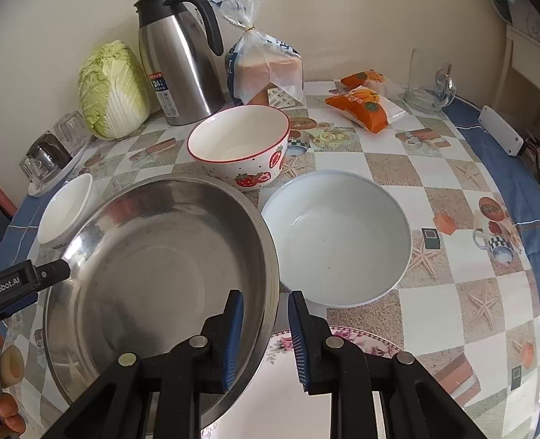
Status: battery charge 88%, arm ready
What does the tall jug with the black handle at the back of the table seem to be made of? Stainless steel and black plastic
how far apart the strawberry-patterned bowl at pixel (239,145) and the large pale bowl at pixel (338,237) Roughly 18.9 cm.
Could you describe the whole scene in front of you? I'm looking at a table with a checked, starfish-patterned covering, and a large shiny metal basin sits on the left beside several white bowls. Behind them are a pale green cabbage, a steel thermos jug, a tied plastic bag, orange packets and some glassware. My black gripper fingers reach in from the bottom, and part of a person's hand shows at the lower left.
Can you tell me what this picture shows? It shows a table crowded with bowls, a big metal basin, a thermos jug, a cabbage and some packaged food, with black gripper fingers in the foreground.
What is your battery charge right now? My battery charge is 88%.
